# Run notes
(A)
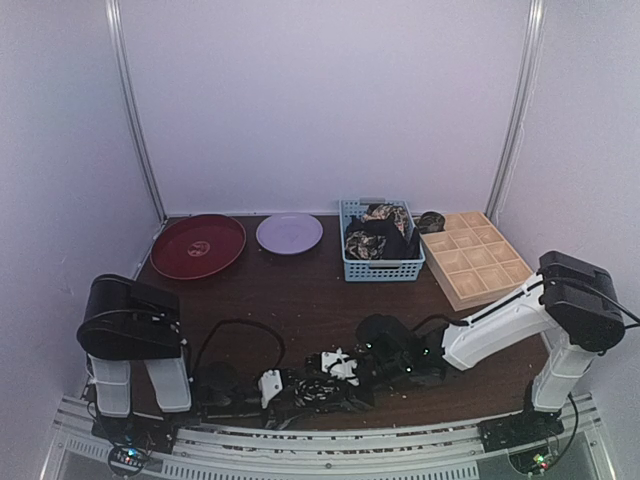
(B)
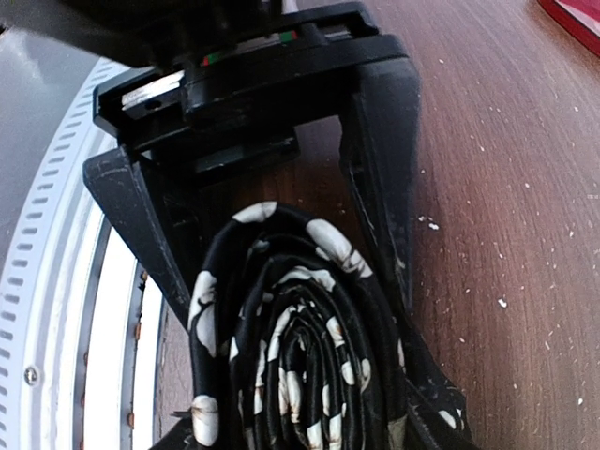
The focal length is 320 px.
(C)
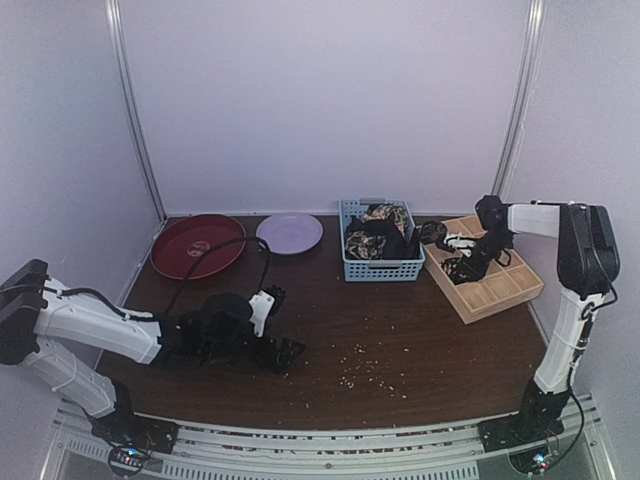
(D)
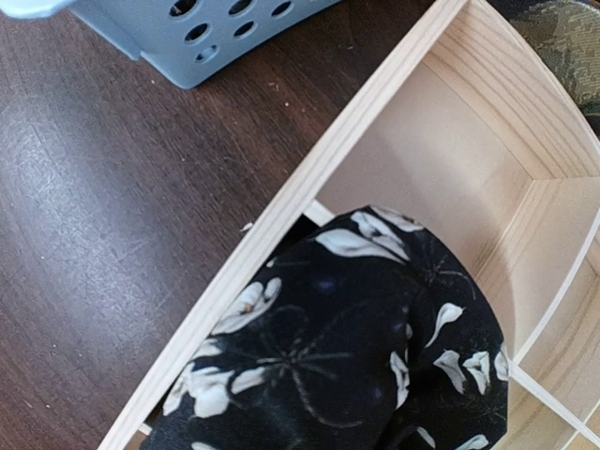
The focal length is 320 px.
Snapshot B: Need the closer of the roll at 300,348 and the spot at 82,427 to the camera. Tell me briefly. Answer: The roll at 300,348 is in front.
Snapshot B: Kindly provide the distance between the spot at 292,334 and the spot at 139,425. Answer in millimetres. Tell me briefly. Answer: Straight line: 93 mm.
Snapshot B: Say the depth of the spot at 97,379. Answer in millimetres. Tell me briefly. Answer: 116 mm or so.
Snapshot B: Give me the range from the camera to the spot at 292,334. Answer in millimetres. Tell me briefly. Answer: Close to 84 mm.
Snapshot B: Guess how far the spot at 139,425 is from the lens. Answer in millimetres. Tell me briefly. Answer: Its depth is about 108 mm.
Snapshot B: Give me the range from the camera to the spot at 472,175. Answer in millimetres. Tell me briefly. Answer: I'd say 157 mm.
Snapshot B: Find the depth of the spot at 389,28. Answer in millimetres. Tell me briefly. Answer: Estimated at 225 mm.
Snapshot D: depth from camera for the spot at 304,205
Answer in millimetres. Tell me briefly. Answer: Roughly 72 mm from the viewpoint.
